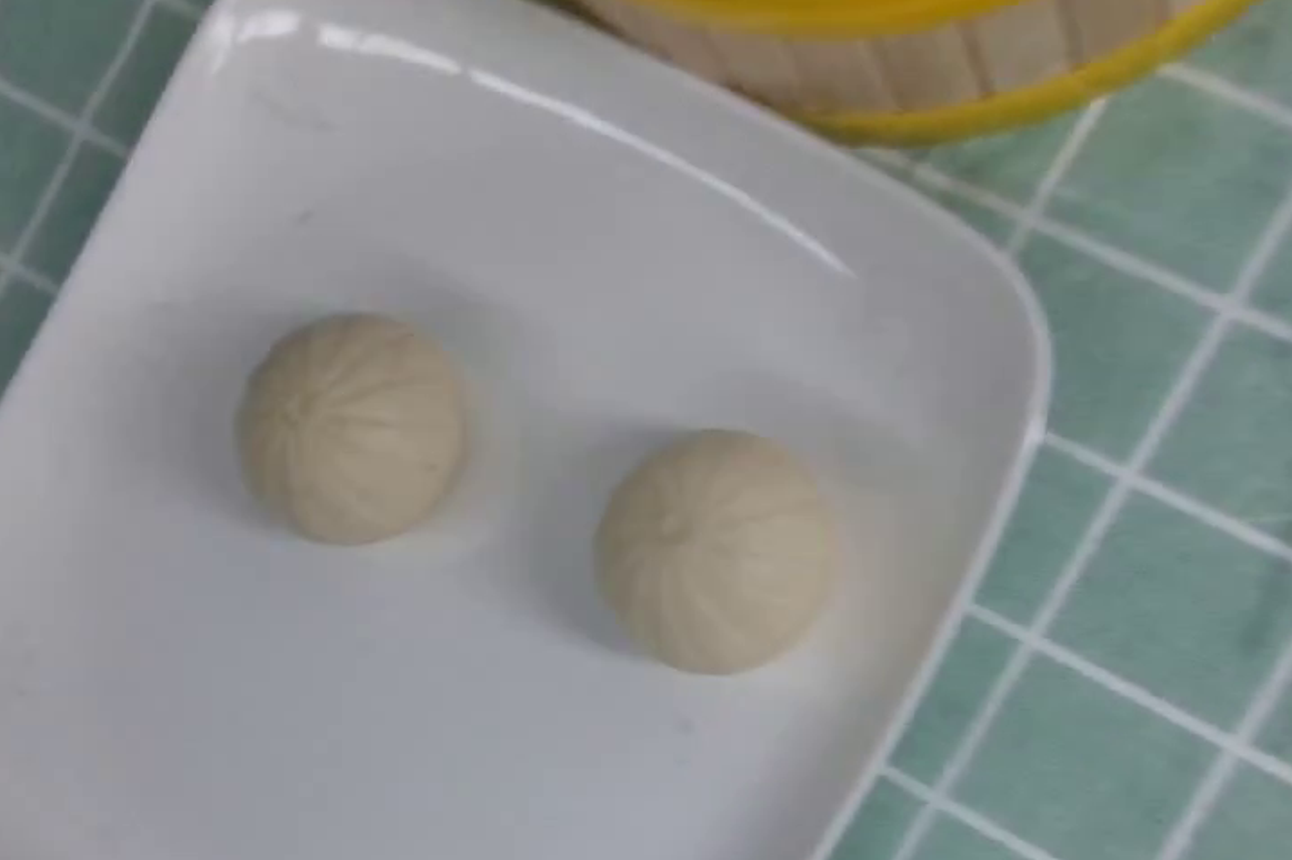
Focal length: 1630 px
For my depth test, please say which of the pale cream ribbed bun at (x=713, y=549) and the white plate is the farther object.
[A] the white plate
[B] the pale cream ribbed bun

A

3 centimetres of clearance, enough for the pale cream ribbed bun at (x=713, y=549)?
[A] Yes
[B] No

B

